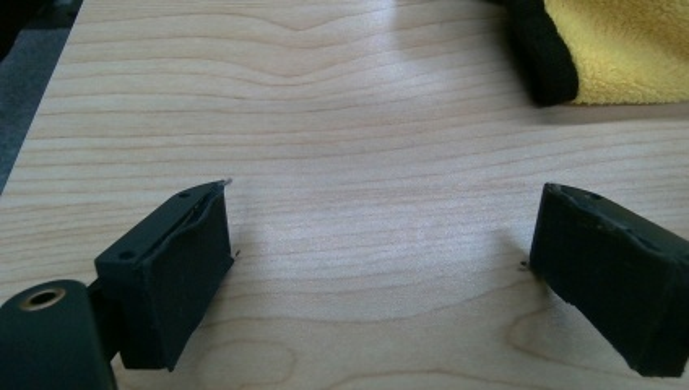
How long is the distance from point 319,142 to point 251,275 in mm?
47

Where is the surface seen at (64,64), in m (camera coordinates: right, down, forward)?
(-0.107, -0.050, 0.134)

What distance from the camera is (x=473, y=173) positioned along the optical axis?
0.11m

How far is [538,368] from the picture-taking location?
8.7cm

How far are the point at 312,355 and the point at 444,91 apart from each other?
96mm

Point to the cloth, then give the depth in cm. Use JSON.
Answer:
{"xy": [626, 49], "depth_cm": 12.1}

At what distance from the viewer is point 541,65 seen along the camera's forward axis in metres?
0.12

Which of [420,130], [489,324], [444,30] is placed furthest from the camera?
[444,30]

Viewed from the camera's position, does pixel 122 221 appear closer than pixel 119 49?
Yes

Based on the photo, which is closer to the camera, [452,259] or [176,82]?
[452,259]

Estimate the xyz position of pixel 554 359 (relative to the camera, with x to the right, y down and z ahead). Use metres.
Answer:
(0.052, 0.041, 0.087)

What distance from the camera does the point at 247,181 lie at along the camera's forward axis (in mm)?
111

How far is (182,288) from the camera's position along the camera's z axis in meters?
0.07

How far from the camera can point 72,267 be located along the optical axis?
0.10 meters

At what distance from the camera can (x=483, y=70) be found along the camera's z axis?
13.0 centimetres

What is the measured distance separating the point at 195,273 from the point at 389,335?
5.0 cm

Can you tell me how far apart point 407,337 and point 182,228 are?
60 millimetres

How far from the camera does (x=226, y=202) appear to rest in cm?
10.8
